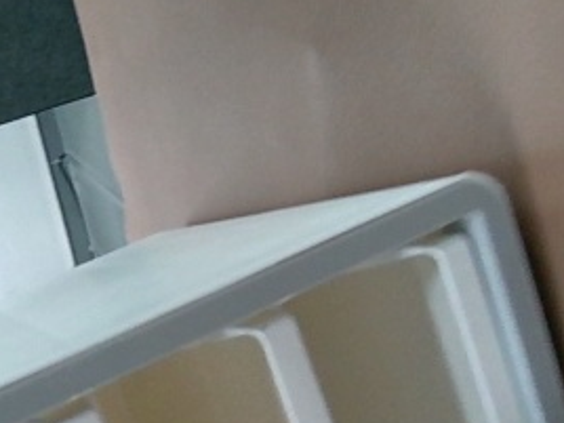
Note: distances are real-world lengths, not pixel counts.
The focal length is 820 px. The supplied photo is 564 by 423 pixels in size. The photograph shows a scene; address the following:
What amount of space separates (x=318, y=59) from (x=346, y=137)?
1.38 inches

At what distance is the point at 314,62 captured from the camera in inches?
14.62

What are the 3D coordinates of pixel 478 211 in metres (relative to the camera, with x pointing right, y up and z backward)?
(0.062, -0.001, -0.274)

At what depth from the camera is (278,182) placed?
436mm

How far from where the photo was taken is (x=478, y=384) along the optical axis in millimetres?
285

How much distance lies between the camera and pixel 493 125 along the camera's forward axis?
0.287 m

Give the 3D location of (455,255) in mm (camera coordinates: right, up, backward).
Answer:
(56, -15, -277)

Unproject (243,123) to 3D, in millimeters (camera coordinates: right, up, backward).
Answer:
(-22, 47, -452)

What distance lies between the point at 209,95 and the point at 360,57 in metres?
0.157

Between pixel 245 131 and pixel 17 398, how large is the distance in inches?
10.43

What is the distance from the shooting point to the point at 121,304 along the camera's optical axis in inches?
10.90

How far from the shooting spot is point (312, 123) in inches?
15.32

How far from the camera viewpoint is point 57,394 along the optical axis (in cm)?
21.4

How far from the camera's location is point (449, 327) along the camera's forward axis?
28.9cm

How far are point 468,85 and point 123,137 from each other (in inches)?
15.87

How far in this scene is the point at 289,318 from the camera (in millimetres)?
250

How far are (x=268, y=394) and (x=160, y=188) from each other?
0.368 m
